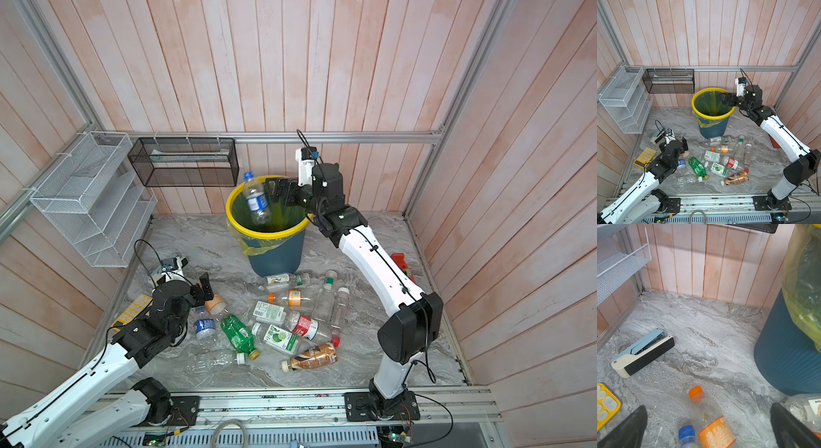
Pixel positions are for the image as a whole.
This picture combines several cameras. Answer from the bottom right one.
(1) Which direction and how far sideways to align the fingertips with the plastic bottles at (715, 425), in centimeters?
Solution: right: 1.3 centimeters
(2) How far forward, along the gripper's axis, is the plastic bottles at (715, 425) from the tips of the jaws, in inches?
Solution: 2.8 inches
